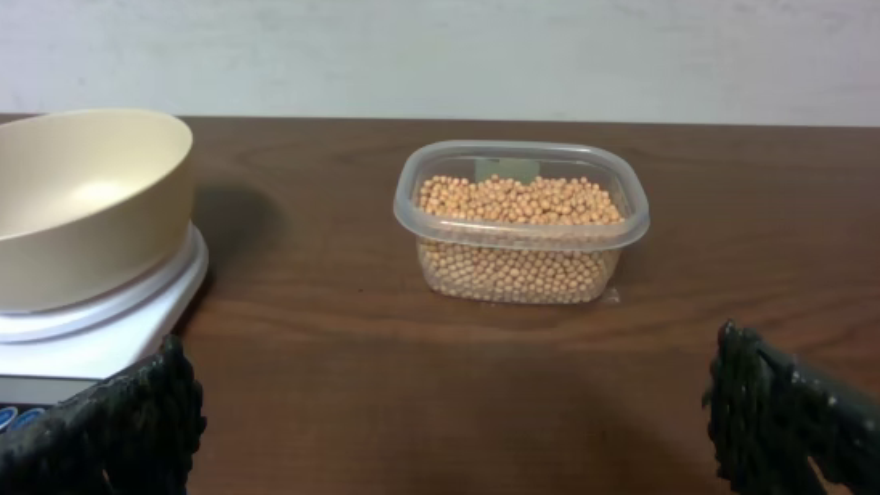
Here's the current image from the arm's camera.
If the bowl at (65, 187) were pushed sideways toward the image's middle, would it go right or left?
right
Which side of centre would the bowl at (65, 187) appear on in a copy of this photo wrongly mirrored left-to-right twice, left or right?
left
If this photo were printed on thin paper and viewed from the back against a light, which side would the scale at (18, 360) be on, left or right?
right
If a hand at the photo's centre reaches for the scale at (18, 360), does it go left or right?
left
